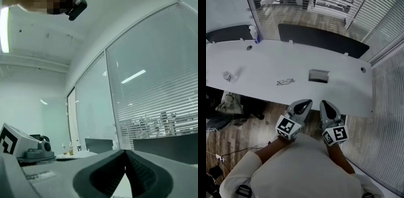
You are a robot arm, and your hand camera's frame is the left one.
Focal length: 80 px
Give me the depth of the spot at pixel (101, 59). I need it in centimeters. 126.2 centimeters
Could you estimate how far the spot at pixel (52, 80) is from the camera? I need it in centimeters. 271.5 centimeters
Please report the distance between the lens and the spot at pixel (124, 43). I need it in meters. 0.881 meters
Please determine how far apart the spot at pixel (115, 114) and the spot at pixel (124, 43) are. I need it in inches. 34.2 inches
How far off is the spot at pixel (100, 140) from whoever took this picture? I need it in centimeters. 101.9 centimeters
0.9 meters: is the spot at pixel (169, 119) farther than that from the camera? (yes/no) no
